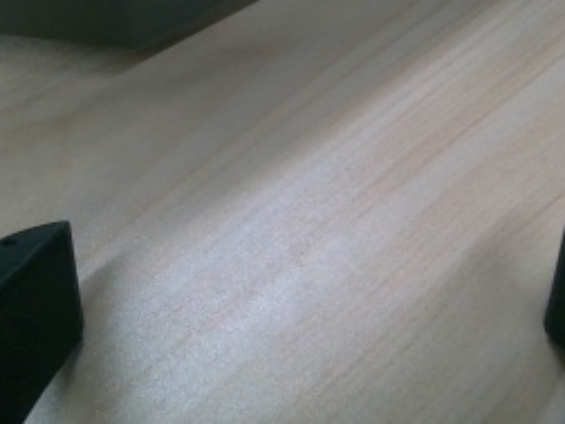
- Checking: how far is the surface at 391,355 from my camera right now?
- 0.123 meters
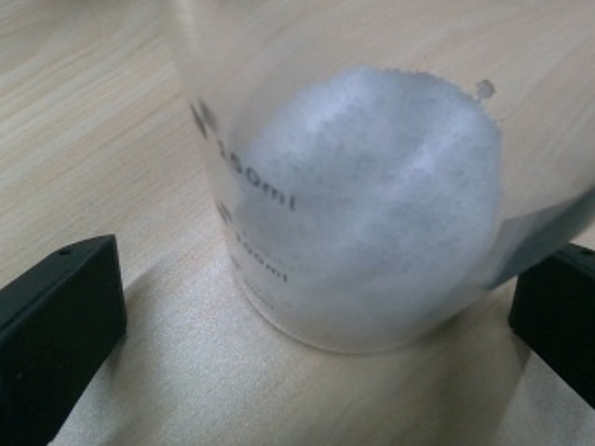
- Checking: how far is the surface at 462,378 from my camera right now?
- 0.106 meters
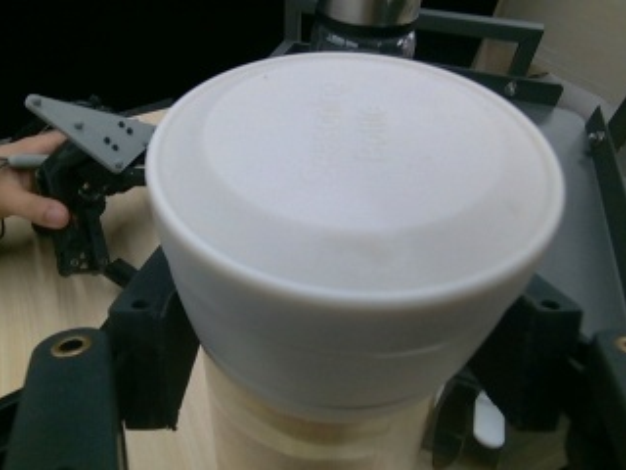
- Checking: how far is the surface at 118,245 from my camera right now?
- 0.382 meters
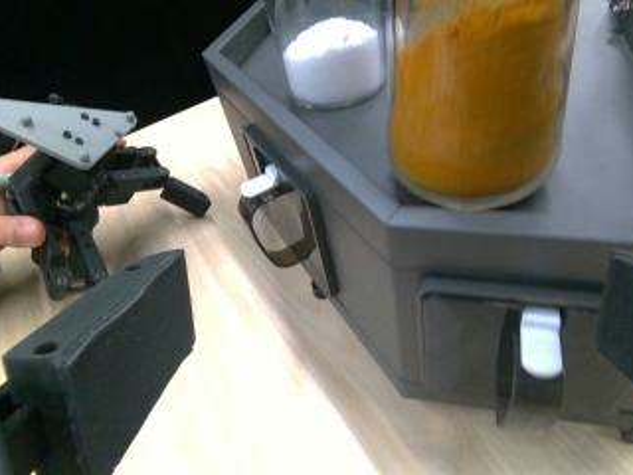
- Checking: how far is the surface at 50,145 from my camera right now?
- 0.264 meters
